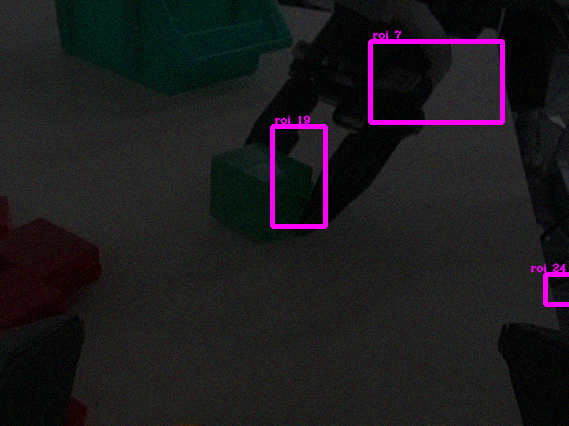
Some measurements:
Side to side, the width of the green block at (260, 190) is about 5cm.
